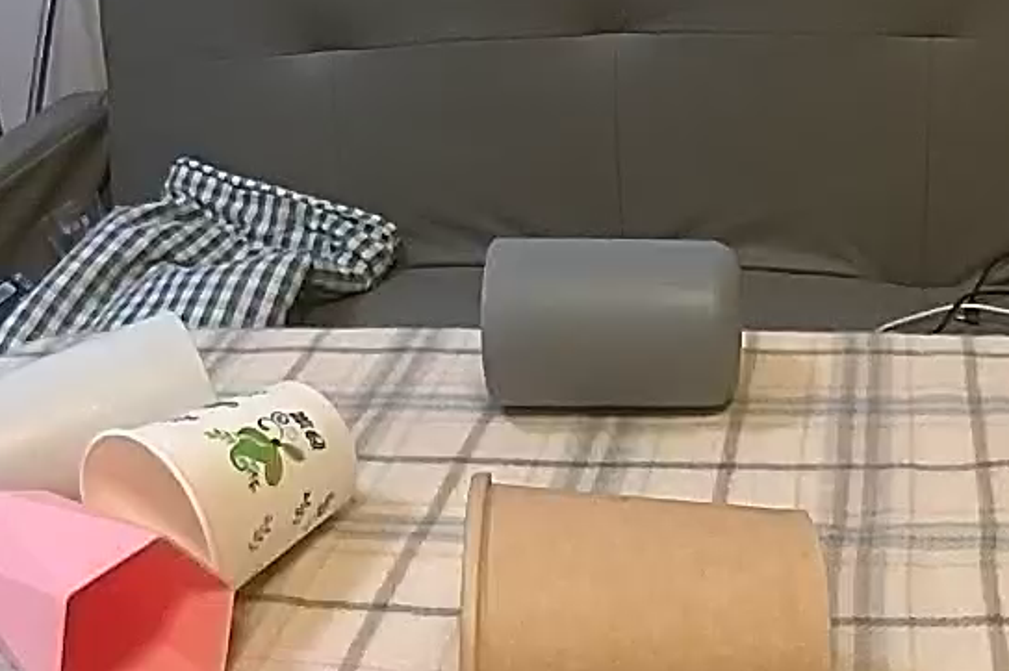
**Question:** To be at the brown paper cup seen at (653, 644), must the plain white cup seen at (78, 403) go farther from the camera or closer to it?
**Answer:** Closer

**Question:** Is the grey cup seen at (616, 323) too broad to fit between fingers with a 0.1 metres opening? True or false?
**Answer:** False

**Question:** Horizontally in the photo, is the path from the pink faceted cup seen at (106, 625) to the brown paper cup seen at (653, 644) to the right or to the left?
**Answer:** Right

